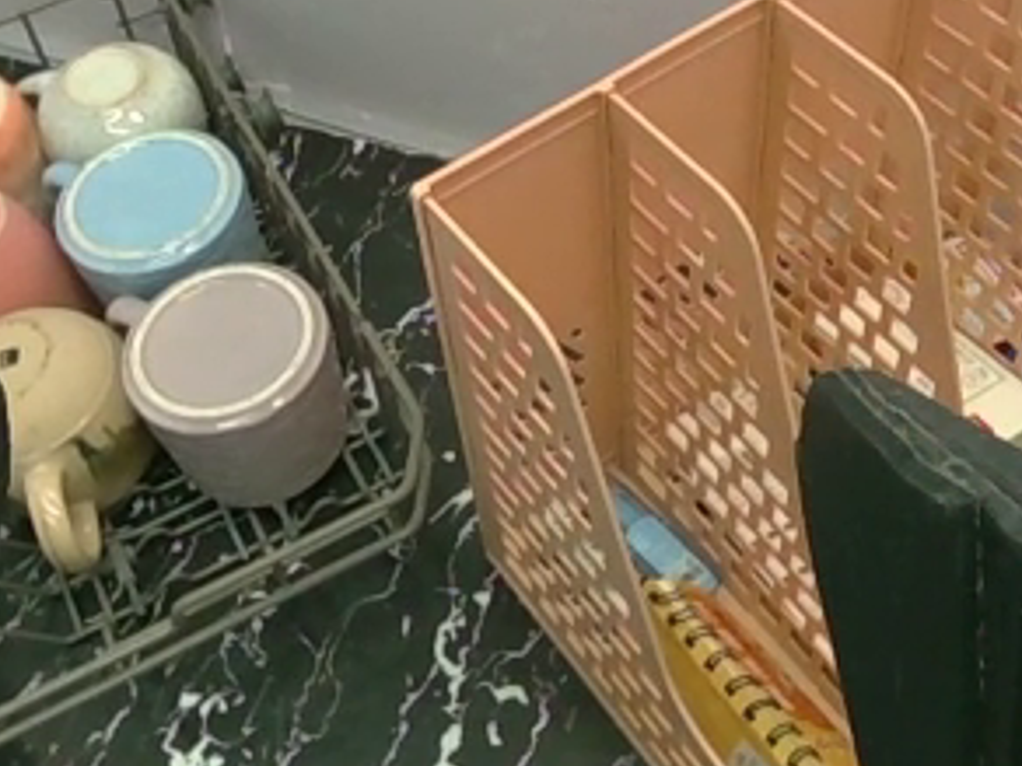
(1) If the sky-blue cup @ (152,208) were pushed a little toward the right edge of the frame, would it get farther from the centre?
[A] no [B] yes
Solution: [A] no
(2) Suppose the image is mirrored so that its top and bottom trade places. Is the sky-blue cup then on the left or right side?
[A] right [B] left
Solution: [B] left
